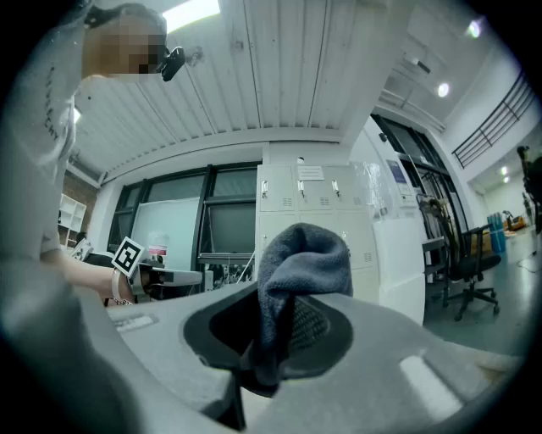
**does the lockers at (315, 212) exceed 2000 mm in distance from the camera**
no

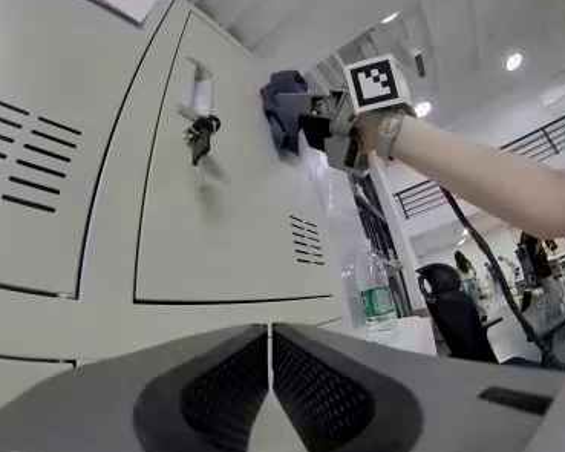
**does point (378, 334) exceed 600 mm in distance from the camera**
no

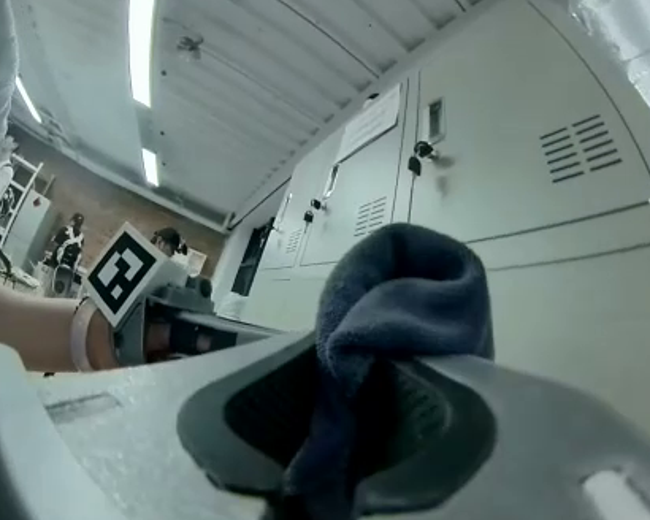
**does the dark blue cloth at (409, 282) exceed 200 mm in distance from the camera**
no

